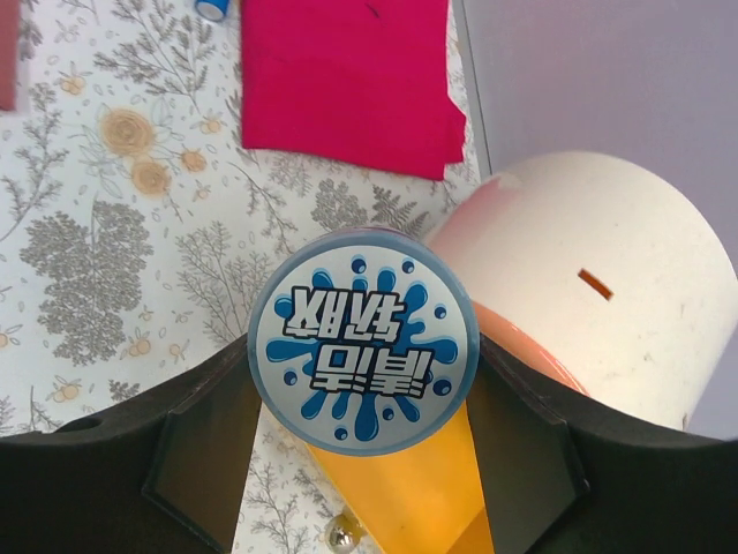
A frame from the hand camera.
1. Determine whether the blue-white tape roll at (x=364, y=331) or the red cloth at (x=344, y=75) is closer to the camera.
the blue-white tape roll
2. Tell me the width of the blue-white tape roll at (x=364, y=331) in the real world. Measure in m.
approx. 0.062 metres
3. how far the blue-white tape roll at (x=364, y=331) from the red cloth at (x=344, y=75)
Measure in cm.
approx. 39.3 centimetres
